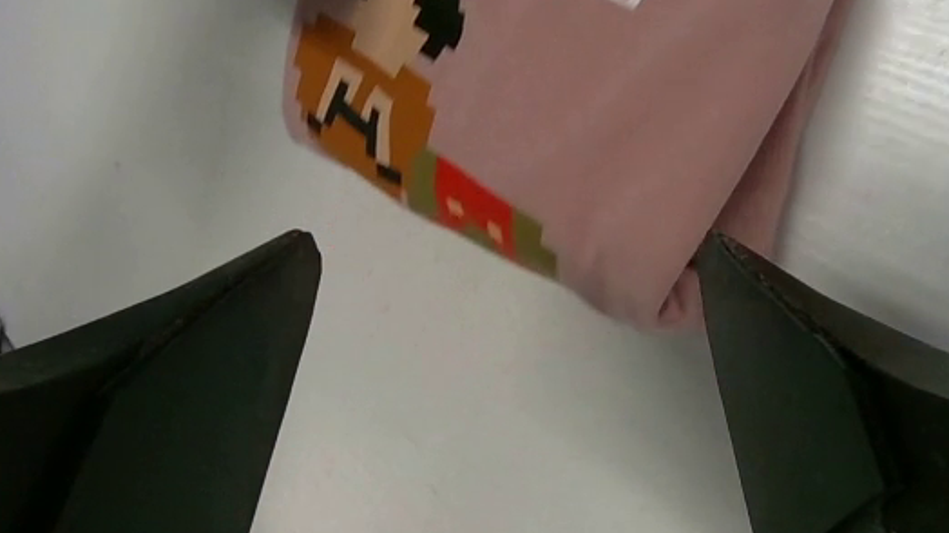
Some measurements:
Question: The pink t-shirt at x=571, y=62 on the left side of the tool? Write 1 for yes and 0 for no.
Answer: 0

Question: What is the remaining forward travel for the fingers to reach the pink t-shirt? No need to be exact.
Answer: Roughly 88 mm.

